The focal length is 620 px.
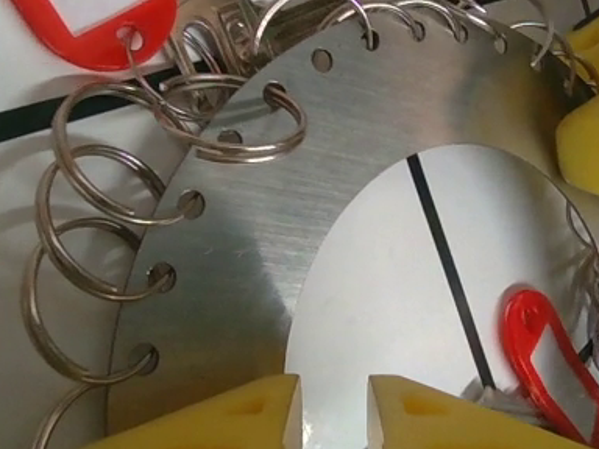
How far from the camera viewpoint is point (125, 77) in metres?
0.095

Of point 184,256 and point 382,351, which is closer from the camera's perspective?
point 184,256

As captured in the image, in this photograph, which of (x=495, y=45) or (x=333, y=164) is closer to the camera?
(x=333, y=164)

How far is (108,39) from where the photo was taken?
3.65 inches

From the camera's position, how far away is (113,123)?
9.3 cm

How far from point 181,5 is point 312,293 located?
5.5 centimetres

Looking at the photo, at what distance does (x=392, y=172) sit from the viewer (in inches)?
5.04

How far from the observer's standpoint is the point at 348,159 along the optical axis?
107mm

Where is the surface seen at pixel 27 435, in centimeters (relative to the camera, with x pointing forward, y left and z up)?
(8.4, 3.6, -2.8)

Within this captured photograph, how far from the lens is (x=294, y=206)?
102mm

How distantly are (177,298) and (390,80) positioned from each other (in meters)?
0.055

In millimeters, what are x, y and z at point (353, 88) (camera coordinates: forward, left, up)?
(108, -10, 24)

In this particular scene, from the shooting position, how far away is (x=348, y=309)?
0.389 ft

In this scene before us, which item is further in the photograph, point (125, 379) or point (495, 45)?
point (495, 45)

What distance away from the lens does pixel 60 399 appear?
87 millimetres

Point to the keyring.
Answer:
(361, 113)

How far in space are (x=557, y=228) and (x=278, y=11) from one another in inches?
3.88

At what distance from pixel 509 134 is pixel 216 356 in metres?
0.077
